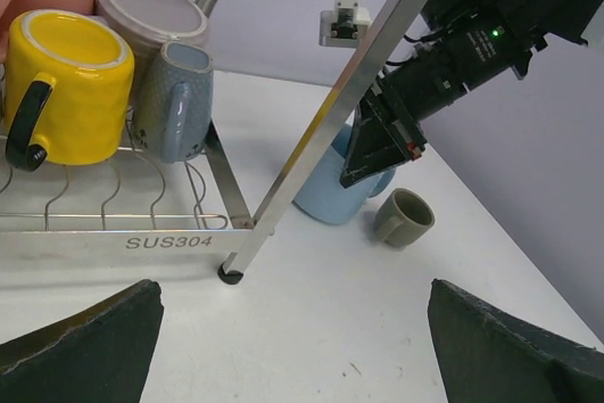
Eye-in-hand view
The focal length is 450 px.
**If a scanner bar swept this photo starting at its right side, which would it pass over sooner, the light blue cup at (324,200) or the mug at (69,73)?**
The light blue cup

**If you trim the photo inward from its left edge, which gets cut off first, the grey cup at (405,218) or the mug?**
The mug

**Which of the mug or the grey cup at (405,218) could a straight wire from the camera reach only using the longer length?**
The grey cup

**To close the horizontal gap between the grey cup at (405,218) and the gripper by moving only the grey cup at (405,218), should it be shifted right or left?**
Left

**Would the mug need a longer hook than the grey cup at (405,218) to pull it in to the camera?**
No

